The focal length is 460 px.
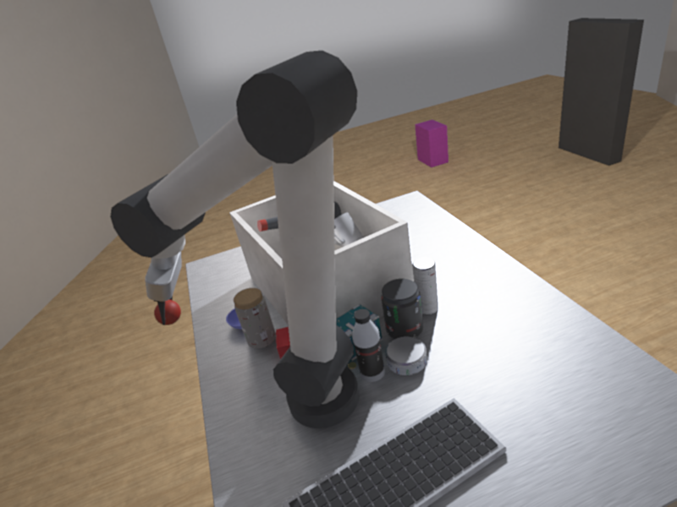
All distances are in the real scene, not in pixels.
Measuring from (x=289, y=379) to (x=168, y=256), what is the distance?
1.052ft

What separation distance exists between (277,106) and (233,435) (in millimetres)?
648

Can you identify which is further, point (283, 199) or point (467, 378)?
point (467, 378)

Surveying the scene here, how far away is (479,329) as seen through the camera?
1.025 m

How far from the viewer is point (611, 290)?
243.4 cm

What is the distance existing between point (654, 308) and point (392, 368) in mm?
1962

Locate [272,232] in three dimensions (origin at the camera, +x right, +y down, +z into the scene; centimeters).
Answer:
(-19.1, -6.0, 132.2)

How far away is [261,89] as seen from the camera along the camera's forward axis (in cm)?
52.8

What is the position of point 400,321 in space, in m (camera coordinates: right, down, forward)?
(0.135, 0.148, 0.998)

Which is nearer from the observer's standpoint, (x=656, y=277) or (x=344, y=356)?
(x=344, y=356)

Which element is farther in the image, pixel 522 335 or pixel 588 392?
pixel 522 335

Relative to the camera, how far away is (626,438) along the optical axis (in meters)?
0.755

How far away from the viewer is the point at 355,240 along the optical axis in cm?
114.1

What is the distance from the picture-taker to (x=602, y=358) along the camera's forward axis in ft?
2.951

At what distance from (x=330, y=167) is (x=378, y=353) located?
0.444 meters

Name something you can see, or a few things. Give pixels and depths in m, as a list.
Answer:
- can [426, 284]: 1.043 m
- jar [402, 308]: 0.979 m
- bottle [367, 347]: 0.898 m
- keyboard [409, 464]: 0.765 m

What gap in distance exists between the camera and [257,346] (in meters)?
1.081

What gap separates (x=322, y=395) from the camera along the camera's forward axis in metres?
0.816
